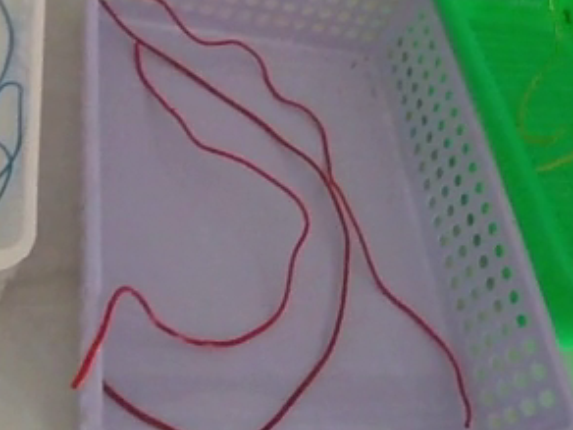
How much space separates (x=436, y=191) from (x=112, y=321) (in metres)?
0.236

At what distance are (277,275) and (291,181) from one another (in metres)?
0.073

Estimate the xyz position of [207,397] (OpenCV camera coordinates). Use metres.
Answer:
(-0.044, 0.098, 0.430)

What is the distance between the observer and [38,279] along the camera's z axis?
1.393 feet

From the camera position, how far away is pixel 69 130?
18.74 inches

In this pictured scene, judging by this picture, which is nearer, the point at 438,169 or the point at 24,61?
the point at 24,61

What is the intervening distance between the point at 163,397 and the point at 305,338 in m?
0.094

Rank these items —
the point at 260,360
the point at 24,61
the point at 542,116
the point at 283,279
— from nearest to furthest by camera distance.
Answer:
the point at 24,61 → the point at 260,360 → the point at 283,279 → the point at 542,116

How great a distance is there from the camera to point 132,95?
20.01 inches

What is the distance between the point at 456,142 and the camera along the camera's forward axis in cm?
51.8

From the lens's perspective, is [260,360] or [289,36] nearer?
[260,360]

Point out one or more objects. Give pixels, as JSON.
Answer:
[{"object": "red cable", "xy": [299, 201]}]

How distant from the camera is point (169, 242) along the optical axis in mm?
466

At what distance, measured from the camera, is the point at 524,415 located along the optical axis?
0.448 m

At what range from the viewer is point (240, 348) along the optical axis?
0.452 meters

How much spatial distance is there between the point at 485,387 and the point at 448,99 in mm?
188

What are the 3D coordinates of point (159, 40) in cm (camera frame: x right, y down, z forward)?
(-9.1, -12.6, 54.2)

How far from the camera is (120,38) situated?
20.83 inches
